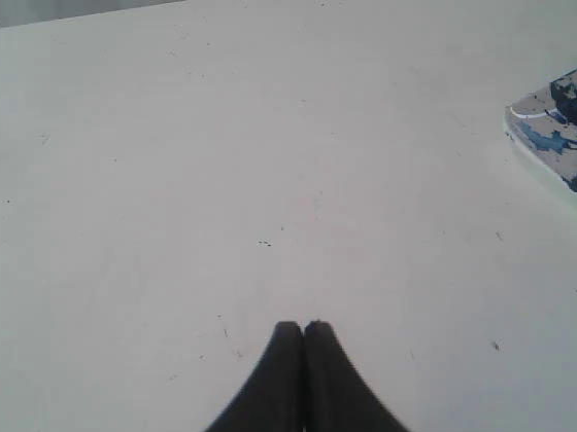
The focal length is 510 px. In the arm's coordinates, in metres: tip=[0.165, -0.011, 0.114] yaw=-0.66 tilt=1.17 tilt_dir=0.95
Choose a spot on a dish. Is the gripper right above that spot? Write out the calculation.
Dish: at (562, 134)
Going straight down, the gripper lands: below the image
Error right in the image ≈ 0.167 m
Error up in the image ≈ 0.223 m
Image right, in the arm's axes = (cos(yaw), sin(yaw)) = (cos(-0.66), sin(-0.66)) = (0.790, -0.613)
Image up, in the arm's axes = (-sin(yaw), cos(yaw)) = (0.613, 0.790)
Move = error right × image right + error up × image up = 0.167 × (0.790, -0.613) + 0.223 × (0.613, 0.790) = (0.269, 0.074) m
Goal = tip + move = (0.165, -0.011) + (0.269, 0.074) = (0.434, 0.063) m
Distance to move = √(0.269² + 0.074²) = 0.279 m
Lined up (within 0.02 m)? 0.279 ≥ 0.02, so no
